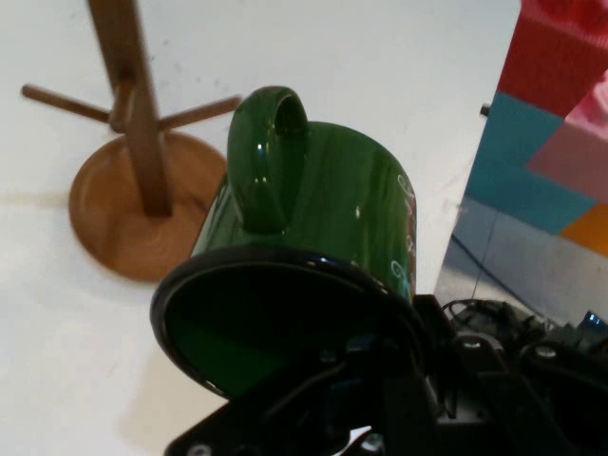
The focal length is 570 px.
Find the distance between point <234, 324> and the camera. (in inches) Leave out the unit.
8.4

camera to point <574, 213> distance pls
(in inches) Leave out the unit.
44.3

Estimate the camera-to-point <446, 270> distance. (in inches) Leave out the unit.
45.2

